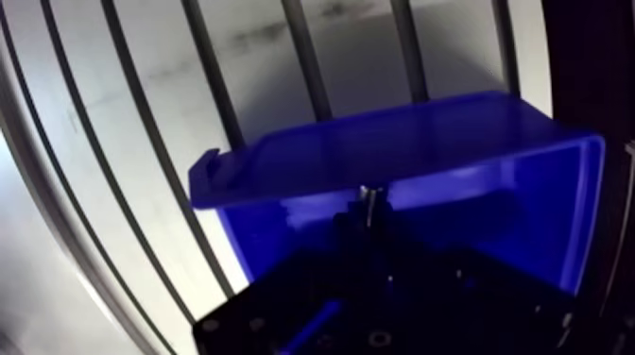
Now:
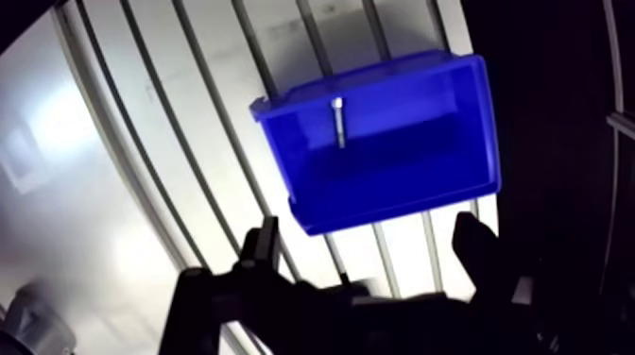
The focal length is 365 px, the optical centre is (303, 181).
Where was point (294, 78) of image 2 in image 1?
[270, 120]
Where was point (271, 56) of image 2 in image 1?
[235, 80]
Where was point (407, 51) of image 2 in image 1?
[456, 91]
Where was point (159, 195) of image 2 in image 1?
[97, 251]
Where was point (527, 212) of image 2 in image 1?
hidden
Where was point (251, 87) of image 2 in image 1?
[205, 127]
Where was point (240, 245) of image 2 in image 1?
[197, 322]
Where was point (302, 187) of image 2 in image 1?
hidden
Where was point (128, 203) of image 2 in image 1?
[61, 255]
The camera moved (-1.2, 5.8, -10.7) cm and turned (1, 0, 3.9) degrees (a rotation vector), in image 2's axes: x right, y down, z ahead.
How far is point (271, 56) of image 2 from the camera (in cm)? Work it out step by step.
In image 1: (235, 80)
Lens distortion: small
With the camera's turn undone = (235, 80) rotated by (-1, 0, -3.9) degrees = (229, 92)
Parallax in x = 229 − 271 = -42 px
Pixels from centre = 229 − 303 = -74 px
Depth = (focal length × move right − pixels from centre × move ahead) / parallax = (365 × (-1.2) − (-74) × (-10.7)) / (-42) = (-438 − 791.8) / (-42) = -1229.8 / (-42) = 29.3 cm
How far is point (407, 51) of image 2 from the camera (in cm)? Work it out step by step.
In image 1: (456, 91)
Lens distortion: too large to triangulate
Depth ≈ 27.4 cm
